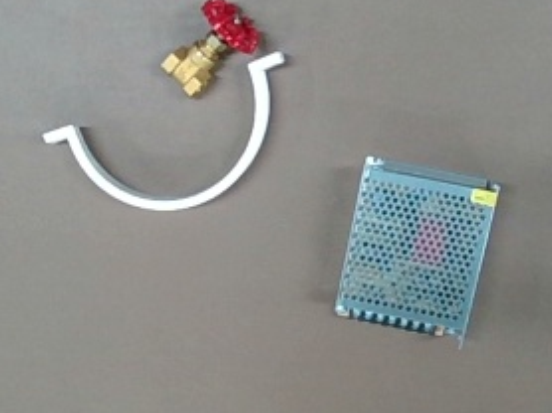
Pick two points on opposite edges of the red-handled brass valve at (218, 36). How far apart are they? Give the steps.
Physical size ≈ 7.2 cm
Edges: (174, 77), (243, 14)
Apparent size = √((243 - 174)² + (77 - 14)²) = 93 px
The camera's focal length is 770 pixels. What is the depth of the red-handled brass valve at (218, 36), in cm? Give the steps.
Depth = focal length · physical size / apparent size = 770 · 7.2 / 93 = 59.6 cm
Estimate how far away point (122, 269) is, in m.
0.639
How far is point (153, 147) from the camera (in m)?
0.623
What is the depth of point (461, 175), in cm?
60.3
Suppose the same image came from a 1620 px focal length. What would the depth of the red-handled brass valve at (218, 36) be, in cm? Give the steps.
Depth = focal length · physical size / apparent size = 1620 · 7.2 / 93 = 125.4 cm
